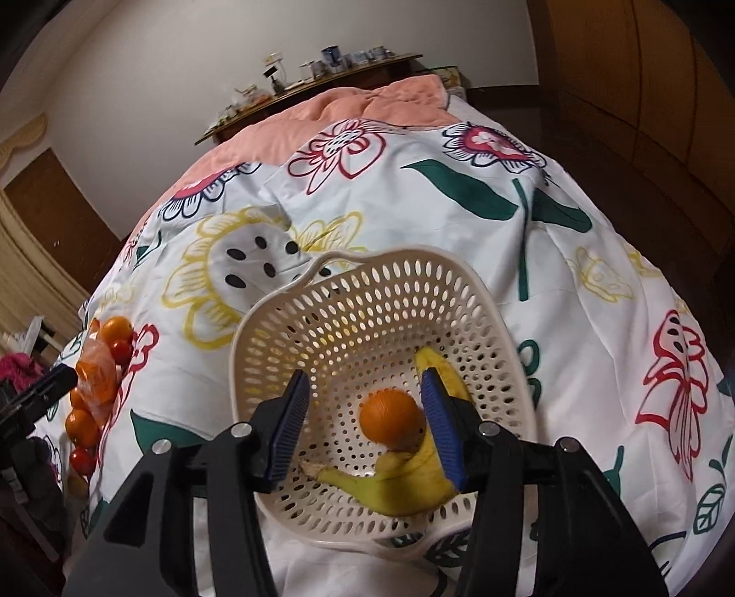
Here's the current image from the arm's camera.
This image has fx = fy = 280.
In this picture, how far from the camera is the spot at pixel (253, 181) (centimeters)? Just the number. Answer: 42.1
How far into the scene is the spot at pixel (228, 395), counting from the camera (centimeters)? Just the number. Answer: 17.0
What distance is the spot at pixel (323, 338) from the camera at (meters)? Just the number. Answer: 0.217
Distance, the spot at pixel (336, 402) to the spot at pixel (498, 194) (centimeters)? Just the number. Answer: 27.3
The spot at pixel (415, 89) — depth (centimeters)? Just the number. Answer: 90.4
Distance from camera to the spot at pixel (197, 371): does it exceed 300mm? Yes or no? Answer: no
